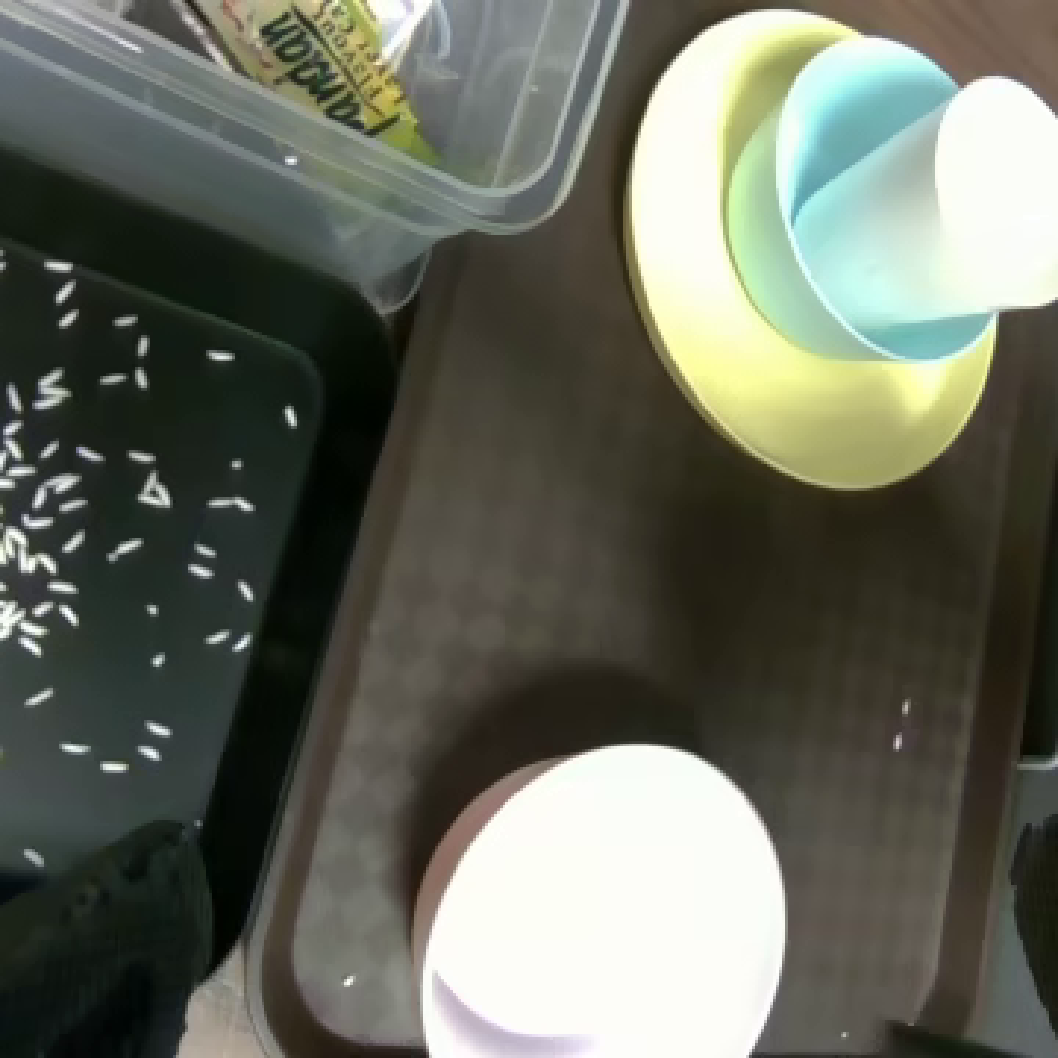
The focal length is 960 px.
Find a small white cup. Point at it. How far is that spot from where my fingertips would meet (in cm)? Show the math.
Where the fingertips would meet: at (598, 869), depth: about 9.5 cm
Small white cup: at (941, 233), depth: about 29.9 cm
Ahead = object depth - fingertip depth = 29.9 - 9.5 = 20.4 cm
Right of the fingertips: about 10.6 cm
Down from the fingertips: about -12.7 cm
Distance = sqrt(ahead^2 + right^2 + down^2) = sqrt(20.4^2 + 10.6^2 + (-12.7)^2) = 26.3 cm
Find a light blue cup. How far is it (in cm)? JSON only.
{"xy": [871, 86], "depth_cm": 35.5}
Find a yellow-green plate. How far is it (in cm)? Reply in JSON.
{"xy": [844, 421], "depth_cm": 38.5}
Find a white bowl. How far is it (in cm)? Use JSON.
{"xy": [603, 880], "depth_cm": 32.1}
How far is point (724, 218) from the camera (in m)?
0.358
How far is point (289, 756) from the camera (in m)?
0.260
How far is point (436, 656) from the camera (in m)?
0.299
